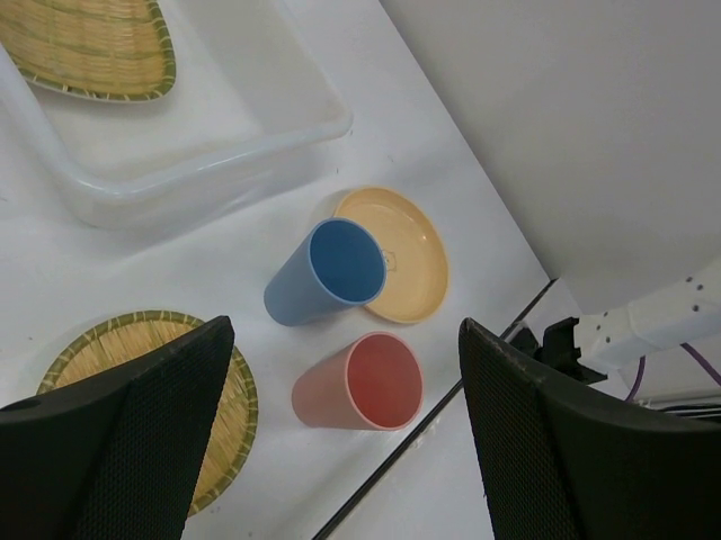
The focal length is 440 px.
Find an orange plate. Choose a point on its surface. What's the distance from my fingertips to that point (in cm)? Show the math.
Where the fingertips would meet: pixel (342, 323), depth ~ 14.9 cm
Orange plate: pixel (410, 254), depth ~ 64.8 cm
Ahead = object depth - fingertip depth = 64.8 - 14.9 = 49.9 cm
Right of the fingertips ~ 7.9 cm
Down from the fingertips ~ -4.5 cm
Total distance = sqrt(ahead**2 + right**2 + down**2) = sqrt(49.9**2 + 7.9**2 + (-4.5)**2) = 50.7 cm
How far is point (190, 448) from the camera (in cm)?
11.3
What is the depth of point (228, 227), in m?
0.496
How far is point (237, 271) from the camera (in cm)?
48.3
